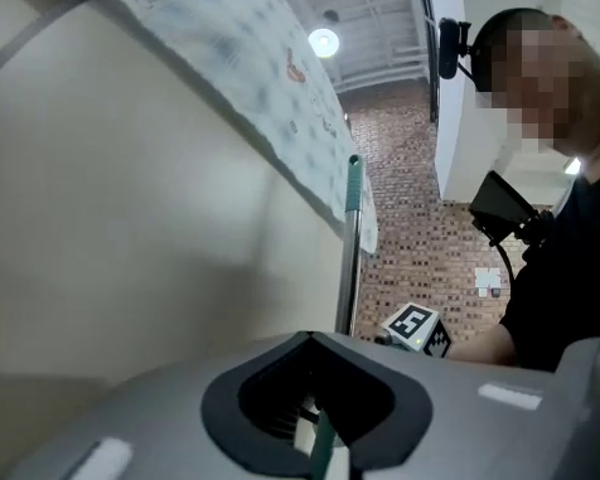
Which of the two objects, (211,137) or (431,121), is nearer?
(211,137)

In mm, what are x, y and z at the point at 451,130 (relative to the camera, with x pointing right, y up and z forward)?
(1262, 923, 1189)

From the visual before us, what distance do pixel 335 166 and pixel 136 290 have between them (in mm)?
426

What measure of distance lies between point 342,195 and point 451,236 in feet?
7.104

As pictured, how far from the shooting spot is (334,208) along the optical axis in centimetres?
40.4

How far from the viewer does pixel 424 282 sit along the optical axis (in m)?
1.873

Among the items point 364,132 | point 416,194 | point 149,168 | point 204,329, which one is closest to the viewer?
point 149,168

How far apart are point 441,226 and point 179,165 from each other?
2.532m

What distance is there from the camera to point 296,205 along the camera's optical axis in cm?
31.8

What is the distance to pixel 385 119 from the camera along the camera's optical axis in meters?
2.711

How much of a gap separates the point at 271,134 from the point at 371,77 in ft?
14.595

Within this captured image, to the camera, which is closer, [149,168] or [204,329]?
[149,168]

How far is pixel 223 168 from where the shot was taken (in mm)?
190

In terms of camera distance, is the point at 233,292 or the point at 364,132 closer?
the point at 233,292

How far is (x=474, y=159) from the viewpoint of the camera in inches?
48.14

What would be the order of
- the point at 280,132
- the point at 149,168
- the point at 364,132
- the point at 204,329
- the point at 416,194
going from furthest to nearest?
the point at 364,132
the point at 416,194
the point at 280,132
the point at 204,329
the point at 149,168

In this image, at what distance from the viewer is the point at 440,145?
1.662m

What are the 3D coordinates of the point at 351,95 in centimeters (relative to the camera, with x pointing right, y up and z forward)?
(101.1, 295.6, 322.9)

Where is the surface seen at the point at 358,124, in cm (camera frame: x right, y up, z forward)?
(100.3, 202.2, 291.2)

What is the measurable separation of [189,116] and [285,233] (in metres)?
0.195

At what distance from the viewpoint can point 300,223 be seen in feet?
1.078

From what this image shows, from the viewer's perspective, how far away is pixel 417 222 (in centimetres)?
208.1

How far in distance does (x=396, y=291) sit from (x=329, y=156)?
2.053 metres
